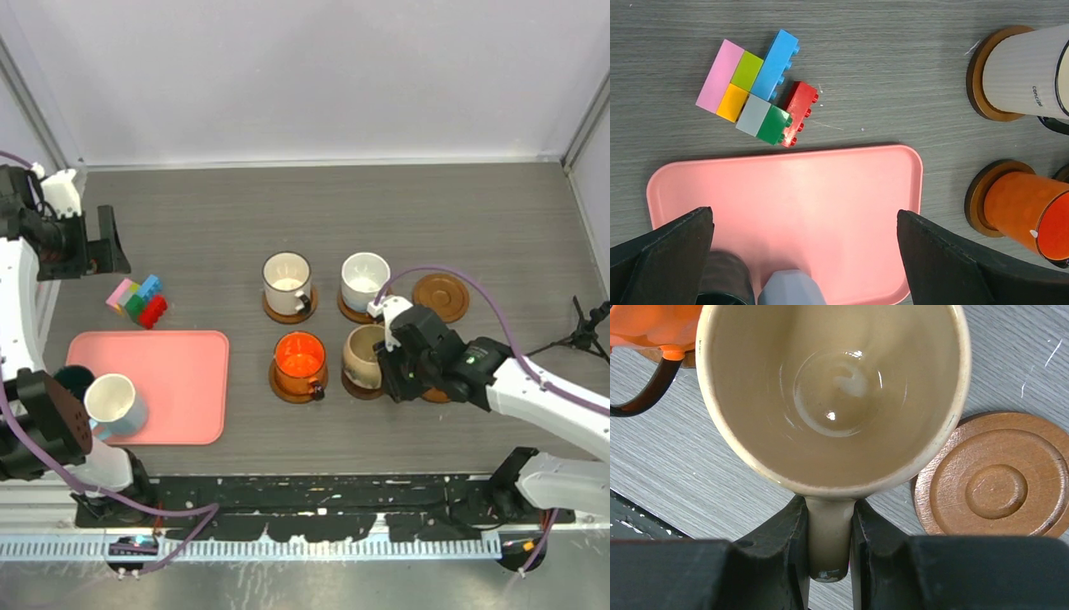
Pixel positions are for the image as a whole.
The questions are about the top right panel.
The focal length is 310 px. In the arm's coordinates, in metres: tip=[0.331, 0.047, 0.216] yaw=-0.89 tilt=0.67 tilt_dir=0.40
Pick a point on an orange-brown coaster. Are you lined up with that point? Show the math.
Orange-brown coaster: pixel (974, 199)
Spot straight below the gripper: (765, 150)
Offset right in the picture: about 0.267 m
Offset up in the picture: about -0.072 m
Picture right, in the arm's axes = (cos(yaw), sin(yaw)) = (cos(-0.89), sin(-0.89)) = (0.629, -0.777)
Picture up, in the arm's axes = (-sin(yaw), cos(yaw)) = (0.777, 0.629)
Move = offset right * picture right + offset up * picture up = 0.267 * (0.629, -0.777) + (-0.072) * (0.777, 0.629) = (0.112, -0.253) m
Target = tip + move = (0.331, 0.047) + (0.112, -0.253) = (0.443, -0.206) m
Length of the move = sqrt(0.112^2 + (-0.253)^2) = 0.277 m
Lined up (within 0.02 m)? 0.277 >= 0.02, so no
